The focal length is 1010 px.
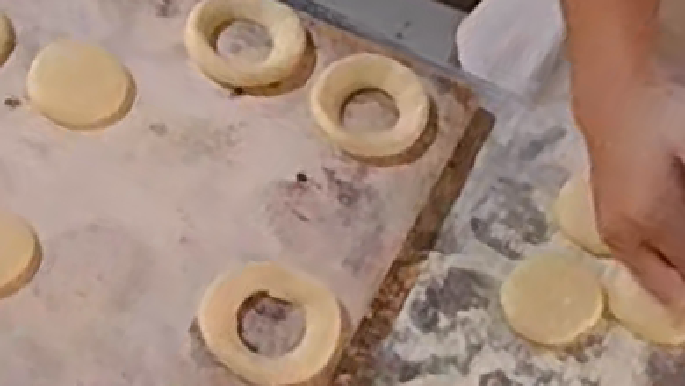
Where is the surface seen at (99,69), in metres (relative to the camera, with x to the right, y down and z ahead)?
(-0.176, -0.089, 0.730)

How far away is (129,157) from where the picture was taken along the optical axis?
27.75 inches

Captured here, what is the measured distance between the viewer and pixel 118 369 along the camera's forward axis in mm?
621

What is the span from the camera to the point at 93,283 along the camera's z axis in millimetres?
651

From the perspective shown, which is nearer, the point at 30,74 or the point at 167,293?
the point at 167,293

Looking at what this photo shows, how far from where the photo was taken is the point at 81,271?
2.147 ft

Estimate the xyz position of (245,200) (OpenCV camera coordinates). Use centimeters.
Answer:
(-6.7, 0.5, 69.3)

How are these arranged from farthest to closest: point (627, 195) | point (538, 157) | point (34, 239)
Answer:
point (538, 157)
point (34, 239)
point (627, 195)

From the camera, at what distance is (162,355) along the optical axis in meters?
0.63

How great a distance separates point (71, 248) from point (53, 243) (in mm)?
12

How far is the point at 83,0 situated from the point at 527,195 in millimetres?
359

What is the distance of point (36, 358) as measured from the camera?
2.030 feet

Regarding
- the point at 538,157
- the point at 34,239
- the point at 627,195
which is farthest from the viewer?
the point at 538,157

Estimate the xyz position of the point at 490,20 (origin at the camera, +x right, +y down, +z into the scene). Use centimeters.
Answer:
(13.8, -16.2, 100.3)

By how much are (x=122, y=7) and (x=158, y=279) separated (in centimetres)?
23.2

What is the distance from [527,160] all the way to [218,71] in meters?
0.23

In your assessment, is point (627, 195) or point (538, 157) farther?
point (538, 157)

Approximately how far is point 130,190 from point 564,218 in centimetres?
30.5

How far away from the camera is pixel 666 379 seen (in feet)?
2.25

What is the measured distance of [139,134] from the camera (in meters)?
0.71

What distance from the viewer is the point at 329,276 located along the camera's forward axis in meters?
0.67

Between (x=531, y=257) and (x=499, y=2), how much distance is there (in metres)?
0.36
